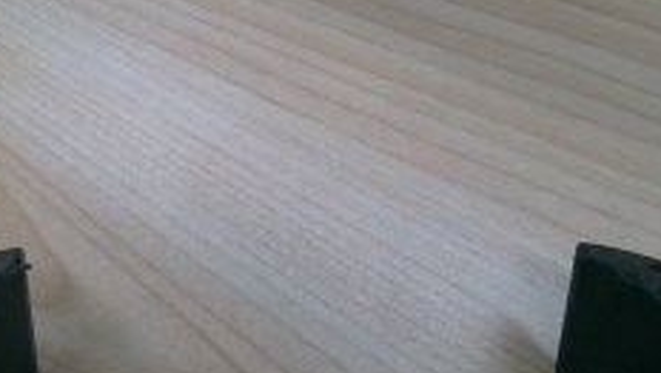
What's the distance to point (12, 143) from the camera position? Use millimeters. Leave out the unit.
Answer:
120
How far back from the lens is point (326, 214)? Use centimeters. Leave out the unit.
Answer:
12
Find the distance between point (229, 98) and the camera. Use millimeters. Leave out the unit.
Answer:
132
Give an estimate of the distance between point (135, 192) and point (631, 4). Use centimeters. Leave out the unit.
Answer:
13
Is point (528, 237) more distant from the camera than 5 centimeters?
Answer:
Yes.
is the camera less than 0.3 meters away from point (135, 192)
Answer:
Yes.
